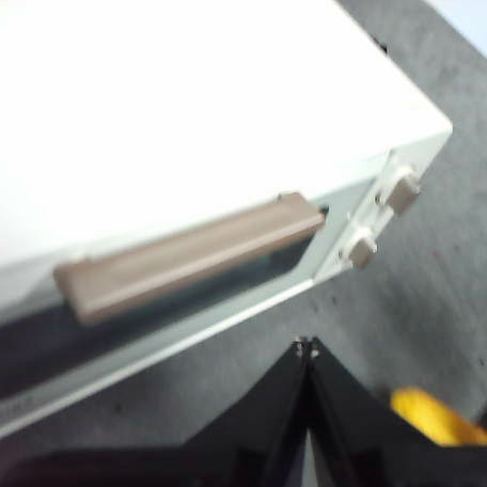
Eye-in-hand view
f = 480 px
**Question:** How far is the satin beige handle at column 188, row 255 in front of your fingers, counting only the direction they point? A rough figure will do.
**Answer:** 10 cm

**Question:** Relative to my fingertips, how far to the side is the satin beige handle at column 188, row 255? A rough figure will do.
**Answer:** left 6 cm

